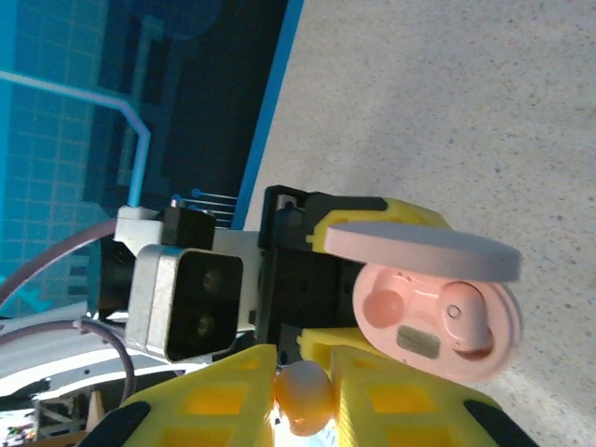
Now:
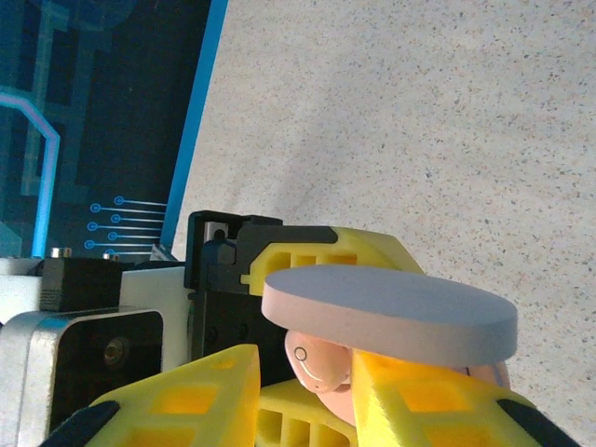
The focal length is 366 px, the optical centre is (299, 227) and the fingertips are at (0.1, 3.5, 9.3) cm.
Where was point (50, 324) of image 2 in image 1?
[171, 251]
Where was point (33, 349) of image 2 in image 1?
[161, 266]
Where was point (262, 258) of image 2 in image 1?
[324, 221]
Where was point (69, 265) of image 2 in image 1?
[182, 213]
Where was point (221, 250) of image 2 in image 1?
[290, 216]
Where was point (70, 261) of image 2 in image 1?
[183, 210]
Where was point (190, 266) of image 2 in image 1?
[264, 228]
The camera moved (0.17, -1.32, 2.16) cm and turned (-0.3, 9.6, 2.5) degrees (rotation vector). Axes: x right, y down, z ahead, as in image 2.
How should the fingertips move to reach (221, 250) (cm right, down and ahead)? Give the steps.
Same point in image 1: (290, 216)
Lens distortion: small
With the camera's turn undone = (290, 216) rotated by (0.3, -9.6, -2.5) degrees = (227, 216)
Shift in y = 216 - 250 = -34 px
Pixels from centre = 216 - 227 = -11 px
Depth = (focal length * move down - pixels from centre * move ahead) / shift = (366 * (-1.32) - (-11) * 2.16) / (-34) = (-483.12 - (-23.76)) / (-34) = -459.36 / (-34) = 13.5 cm
Right of the camera = (x - centre x) * depth / focal length = (221 - 299) * 13.5 / 366 = -2.9 cm
Down from the camera = (y - centre y) * depth / focal length = (250 - 227) * 13.5 / 366 = 0.8 cm
Offset = (right, down, depth) - fingertips = (-2.9, 0.8, 13.5) - (0.1, 3.5, 9.3) = (-3.0, -2.7, 4.2) cm
Would the fingertips close on that exact spot? no
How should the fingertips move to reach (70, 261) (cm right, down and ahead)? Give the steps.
Same point in image 1: (183, 210)
Lens distortion: small
With the camera's turn undone = (183, 210) rotated by (0.3, -9.6, -2.5) degrees = (110, 214)
Shift in y = 214 - 261 = -47 px
Pixels from centre = 214 - 227 = -13 px
Depth = (focal length * move down - pixels from centre * move ahead) / shift = (366 * (-1.32) - (-13) * 2.16) / (-47) = (-483.12 - (-28.08)) / (-47) = -455.04 / (-47) = 9.7 cm
Right of the camera = (x - centre x) * depth / focal length = (70 - 299) * 9.7 / 366 = -6.1 cm
Down from the camera = (y - centre y) * depth / focal length = (261 - 227) * 9.7 / 366 = 0.9 cm
Offset = (right, down, depth) - fingertips = (-6.1, 0.9, 9.7) - (0.1, 3.5, 9.3) = (-6.2, -2.6, 0.4) cm
Would the fingertips close on that exact spot? no
